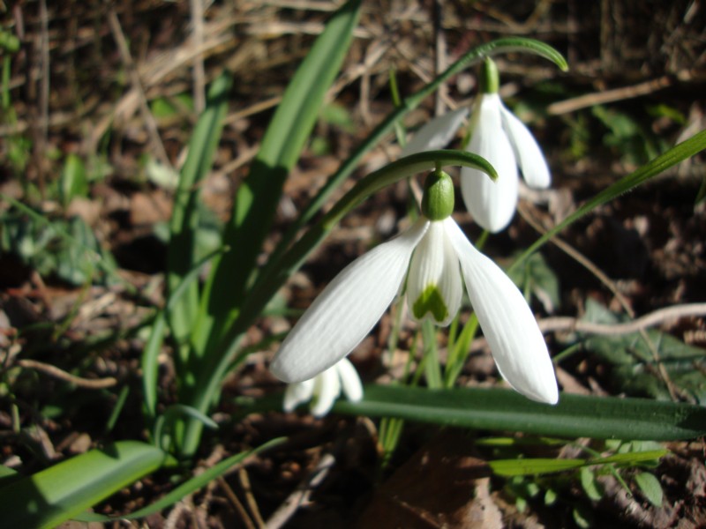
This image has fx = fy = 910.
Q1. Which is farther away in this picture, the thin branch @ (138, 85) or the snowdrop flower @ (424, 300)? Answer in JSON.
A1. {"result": "thin branch"}

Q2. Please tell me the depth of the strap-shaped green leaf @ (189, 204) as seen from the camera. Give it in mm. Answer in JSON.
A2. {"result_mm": 137}

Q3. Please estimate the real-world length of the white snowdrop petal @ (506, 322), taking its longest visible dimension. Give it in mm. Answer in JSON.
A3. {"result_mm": 23}

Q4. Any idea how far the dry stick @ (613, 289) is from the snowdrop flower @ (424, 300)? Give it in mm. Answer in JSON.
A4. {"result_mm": 47}

